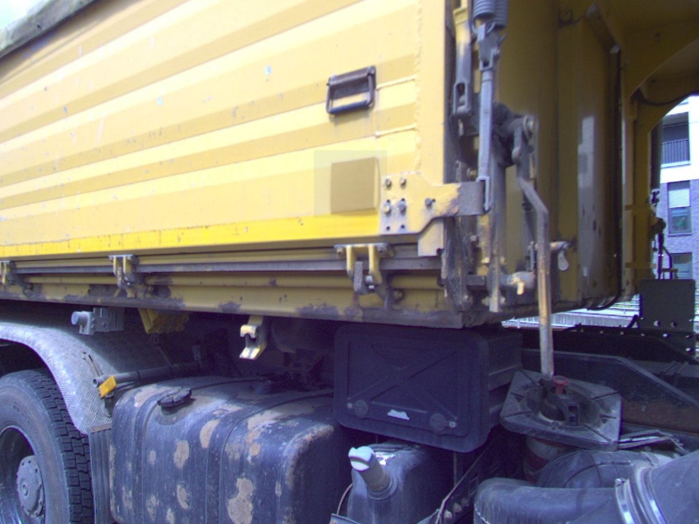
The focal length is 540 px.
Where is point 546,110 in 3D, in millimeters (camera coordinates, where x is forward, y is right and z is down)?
(1341, 457, -346)

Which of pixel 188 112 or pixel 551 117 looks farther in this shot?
pixel 188 112

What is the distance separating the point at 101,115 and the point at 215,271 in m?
0.57

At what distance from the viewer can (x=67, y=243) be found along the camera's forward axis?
1861mm

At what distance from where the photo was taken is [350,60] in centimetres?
118

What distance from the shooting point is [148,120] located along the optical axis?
5.14ft

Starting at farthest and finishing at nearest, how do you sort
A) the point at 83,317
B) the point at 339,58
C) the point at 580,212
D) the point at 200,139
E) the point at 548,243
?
the point at 83,317 > the point at 200,139 > the point at 580,212 > the point at 339,58 > the point at 548,243

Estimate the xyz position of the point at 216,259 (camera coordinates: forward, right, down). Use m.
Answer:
(1.50, -0.38, -0.01)

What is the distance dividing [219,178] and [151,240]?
0.33 metres

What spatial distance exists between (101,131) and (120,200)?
0.39m

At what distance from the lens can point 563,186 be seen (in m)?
1.30

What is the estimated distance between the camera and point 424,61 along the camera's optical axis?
1226mm

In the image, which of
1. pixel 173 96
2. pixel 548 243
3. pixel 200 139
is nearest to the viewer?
pixel 548 243

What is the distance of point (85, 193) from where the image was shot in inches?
63.4

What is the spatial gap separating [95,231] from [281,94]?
92 cm

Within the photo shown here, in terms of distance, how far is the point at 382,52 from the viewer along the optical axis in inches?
50.0

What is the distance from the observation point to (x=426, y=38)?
118 centimetres

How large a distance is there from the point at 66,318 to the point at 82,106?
4.50 feet

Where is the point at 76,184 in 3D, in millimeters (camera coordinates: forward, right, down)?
(1647, -886, -245)

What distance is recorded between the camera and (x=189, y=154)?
1.87 metres

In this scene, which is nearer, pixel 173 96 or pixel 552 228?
pixel 552 228

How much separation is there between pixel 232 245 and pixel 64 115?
87 cm
